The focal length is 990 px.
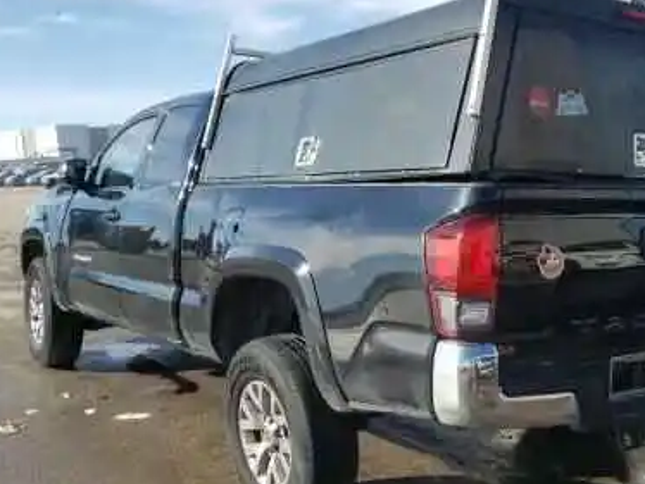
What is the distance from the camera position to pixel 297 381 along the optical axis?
13.6ft

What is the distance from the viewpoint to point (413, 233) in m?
3.53

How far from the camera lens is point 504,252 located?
337 centimetres

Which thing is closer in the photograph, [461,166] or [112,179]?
[461,166]

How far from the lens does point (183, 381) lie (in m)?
7.44

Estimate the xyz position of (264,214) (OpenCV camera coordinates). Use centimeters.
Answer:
(-26, -12, 448)

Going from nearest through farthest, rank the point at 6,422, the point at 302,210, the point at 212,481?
the point at 302,210 < the point at 212,481 < the point at 6,422

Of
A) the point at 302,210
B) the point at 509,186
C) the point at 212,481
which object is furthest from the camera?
the point at 212,481

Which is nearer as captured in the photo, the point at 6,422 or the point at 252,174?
the point at 252,174

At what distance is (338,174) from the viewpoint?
422cm

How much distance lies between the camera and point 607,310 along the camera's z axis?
365cm

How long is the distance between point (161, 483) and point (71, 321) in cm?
293

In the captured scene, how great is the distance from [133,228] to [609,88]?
3098mm

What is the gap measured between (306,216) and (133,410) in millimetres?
2960

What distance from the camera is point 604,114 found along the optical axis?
3894mm

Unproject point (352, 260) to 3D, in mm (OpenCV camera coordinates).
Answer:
(117, 74, 3828)

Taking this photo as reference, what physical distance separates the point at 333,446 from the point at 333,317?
59 cm

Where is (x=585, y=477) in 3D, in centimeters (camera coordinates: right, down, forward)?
(133, 119, 487)

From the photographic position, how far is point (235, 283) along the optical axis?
4.73 m

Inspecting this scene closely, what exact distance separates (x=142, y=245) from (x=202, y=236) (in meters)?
0.90

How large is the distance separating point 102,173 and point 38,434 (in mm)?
1794

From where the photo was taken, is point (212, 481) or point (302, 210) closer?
point (302, 210)

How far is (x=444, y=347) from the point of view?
11.1ft
